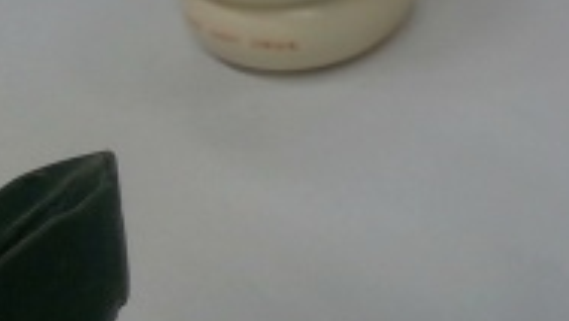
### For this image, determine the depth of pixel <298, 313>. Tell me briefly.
Somewhere near 19.8 cm.

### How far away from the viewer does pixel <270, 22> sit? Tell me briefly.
25.1 cm.

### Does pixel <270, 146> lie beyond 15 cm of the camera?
yes

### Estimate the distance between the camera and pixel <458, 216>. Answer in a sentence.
It's about 21.2 cm away.

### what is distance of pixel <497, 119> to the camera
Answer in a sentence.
It's about 23.9 cm away.

